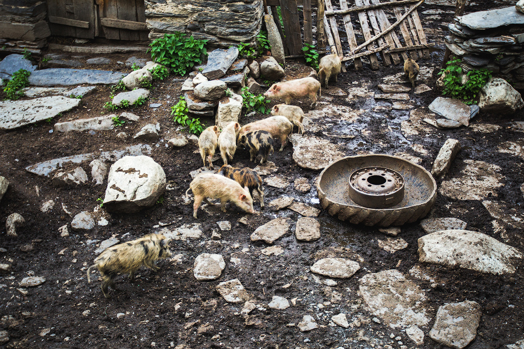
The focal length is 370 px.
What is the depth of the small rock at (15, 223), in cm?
501.6
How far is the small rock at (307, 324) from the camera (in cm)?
376.8
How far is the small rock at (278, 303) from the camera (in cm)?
401.6
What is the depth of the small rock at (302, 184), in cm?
595.3
